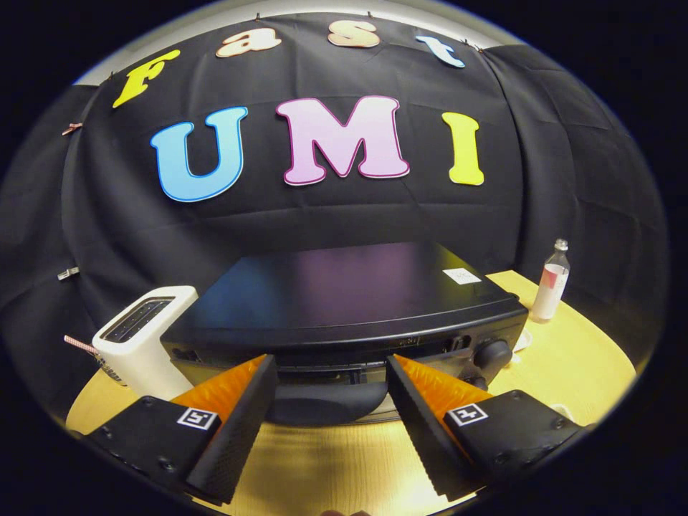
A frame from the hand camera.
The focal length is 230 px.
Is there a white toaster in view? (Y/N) Y
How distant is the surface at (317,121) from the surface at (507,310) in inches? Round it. The surface at (507,310) and the surface at (317,121) are 26 inches apart.
